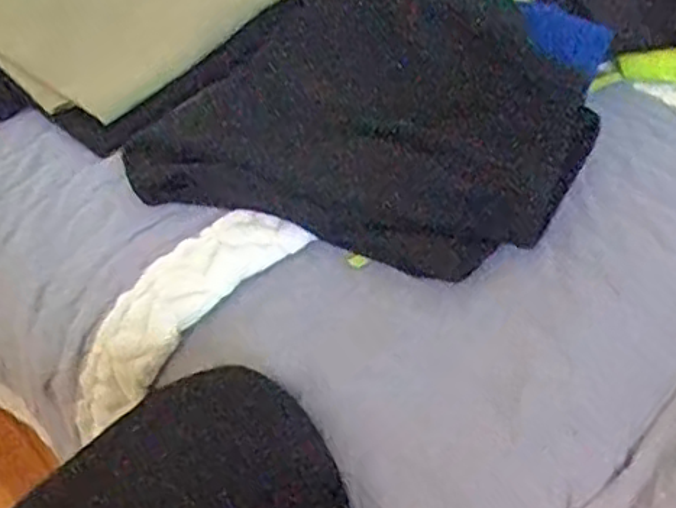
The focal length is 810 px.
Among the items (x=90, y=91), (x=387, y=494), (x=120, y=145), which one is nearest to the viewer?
(x=387, y=494)

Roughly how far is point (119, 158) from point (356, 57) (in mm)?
160

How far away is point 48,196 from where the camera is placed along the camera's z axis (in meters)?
0.529

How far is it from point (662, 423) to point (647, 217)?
11.7cm

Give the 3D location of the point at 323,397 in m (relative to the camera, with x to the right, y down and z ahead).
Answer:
(-0.007, 0.073, 0.419)

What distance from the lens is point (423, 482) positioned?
0.404 metres

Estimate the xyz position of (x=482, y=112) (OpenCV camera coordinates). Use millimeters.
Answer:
(87, -86, 484)

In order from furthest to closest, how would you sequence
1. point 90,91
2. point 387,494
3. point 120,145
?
1. point 90,91
2. point 120,145
3. point 387,494

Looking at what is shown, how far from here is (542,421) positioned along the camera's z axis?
0.412 meters

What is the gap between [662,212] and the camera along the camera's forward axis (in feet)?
1.479

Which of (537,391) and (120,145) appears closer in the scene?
(537,391)

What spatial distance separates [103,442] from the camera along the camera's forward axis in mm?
377

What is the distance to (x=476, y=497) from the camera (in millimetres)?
398

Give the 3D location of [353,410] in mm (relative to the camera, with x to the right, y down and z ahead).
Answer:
(8, 80, 417)

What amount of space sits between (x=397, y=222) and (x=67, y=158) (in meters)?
0.217

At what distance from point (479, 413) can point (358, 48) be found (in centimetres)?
23.3

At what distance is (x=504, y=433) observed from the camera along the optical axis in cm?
41.1

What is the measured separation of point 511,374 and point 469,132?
0.148 meters

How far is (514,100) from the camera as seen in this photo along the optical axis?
19.12 inches

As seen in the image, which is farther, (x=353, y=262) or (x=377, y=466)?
(x=353, y=262)

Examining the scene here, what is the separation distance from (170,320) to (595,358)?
0.231 metres

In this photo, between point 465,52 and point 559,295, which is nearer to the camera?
point 559,295

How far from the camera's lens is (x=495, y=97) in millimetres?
485
